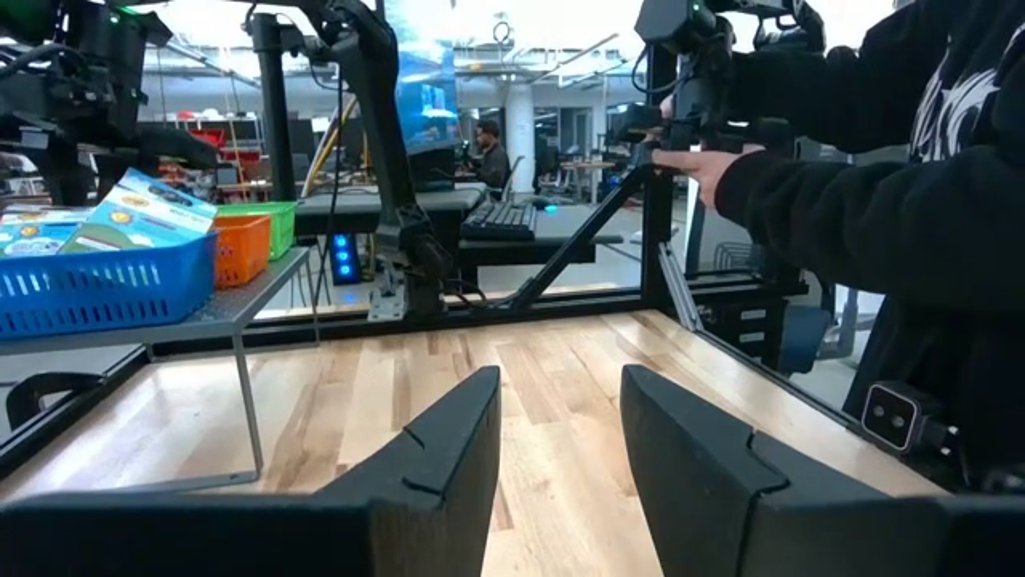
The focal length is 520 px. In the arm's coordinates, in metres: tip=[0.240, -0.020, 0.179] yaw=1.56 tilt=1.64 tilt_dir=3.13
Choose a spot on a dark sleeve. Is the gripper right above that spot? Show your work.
Dark sleeve: pixel (897, 193)
Where the gripper would land: below the picture
Offset right in the picture ≈ 0.255 m
Offset up in the picture ≈ 0.265 m
Picture right, in the arm's axes = (cos(yaw), sin(yaw)) = (cos(1.56), sin(1.56)) = (0.011, 1.000)
Picture up, in the arm's axes = (-sin(yaw), cos(yaw)) = (-1.000, 0.011)
Move = offset right · picture right + offset up · picture up = 0.255 · (0.011, 1.000) + 0.265 · (-1.000, 0.011) = (-0.262, 0.258) m
New position = tip + move = (0.240, -0.020) + (-0.262, 0.258) = (-0.022, 0.238) m
Length of the move = √((-0.262)² + 0.258²) = 0.368 m
Lined up (within 0.02 m)? 0.368 ≥ 0.02, so no
